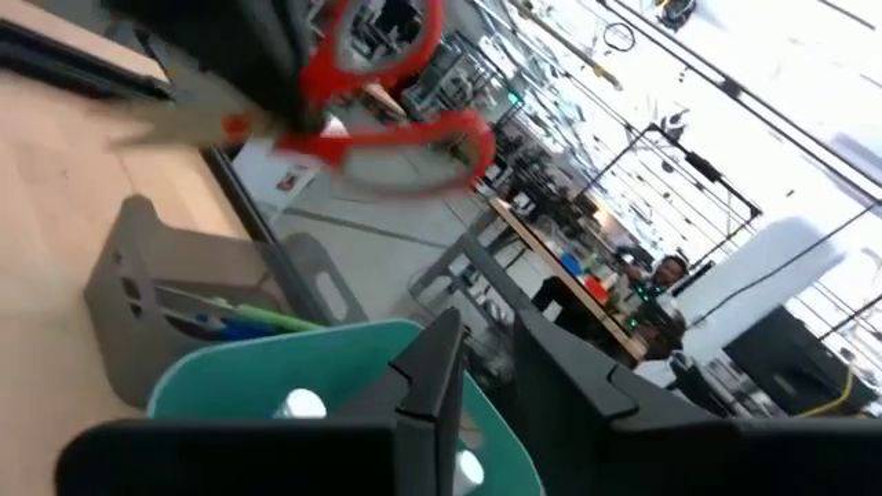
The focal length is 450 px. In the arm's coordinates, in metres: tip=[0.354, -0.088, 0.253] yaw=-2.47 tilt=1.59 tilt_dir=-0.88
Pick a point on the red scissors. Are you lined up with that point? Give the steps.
Red scissors: at (283, 119)
Spot straight below the gripper: below the image
Gap right in the image: about -0.091 m
Gap up in the image: about 0.102 m
Image right, in the arm's axes = (cos(yaw), sin(yaw)) = (cos(-2.47), sin(-2.47)) = (-0.783, -0.622)
Image up, in the arm's axes = (-sin(yaw), cos(yaw)) = (0.622, -0.783)
Move = gap right * image right + gap up * image up = -0.091 * (-0.783, -0.622) + 0.102 * (0.622, -0.783) = (0.135, -0.023) m
New position = tip + move = (0.354, -0.088) + (0.135, -0.023) = (0.489, -0.111) m
Length of the move = sqrt(0.135^2 + (-0.023)^2) = 0.137 m
Lined up (within 0.02 m)? 0.137 >= 0.02, so no
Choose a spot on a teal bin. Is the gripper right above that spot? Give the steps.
Teal bin: at (230, 380)
Spot straight below the gripper: below the image
Gap right in the image: about -0.042 m
Gap up in the image: about 0.110 m
Image right, in the arm's axes = (cos(yaw), sin(yaw)) = (cos(-2.47), sin(-2.47)) = (-0.783, -0.622)
Image up, in the arm's axes = (-sin(yaw), cos(yaw)) = (0.622, -0.783)
Move = gap right * image right + gap up * image up = -0.042 * (-0.783, -0.622) + 0.110 * (0.622, -0.783) = (0.101, -0.060) m
New position = tip + move = (0.354, -0.088) + (0.101, -0.060) = (0.455, -0.148) m
Length of the move = sqrt(0.101^2 + (-0.060)^2) = 0.117 m
Lined up (within 0.02 m)? 0.117 >= 0.02, so no
